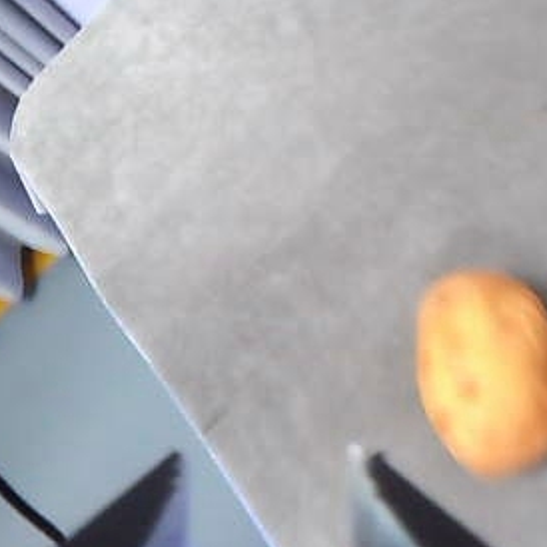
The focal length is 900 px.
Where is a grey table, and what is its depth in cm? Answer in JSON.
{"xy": [466, 62], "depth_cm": 49.7}
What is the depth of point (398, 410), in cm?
44.3
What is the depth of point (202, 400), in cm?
50.4
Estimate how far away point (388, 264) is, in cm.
47.7
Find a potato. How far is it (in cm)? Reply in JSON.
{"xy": [492, 372], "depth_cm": 37.0}
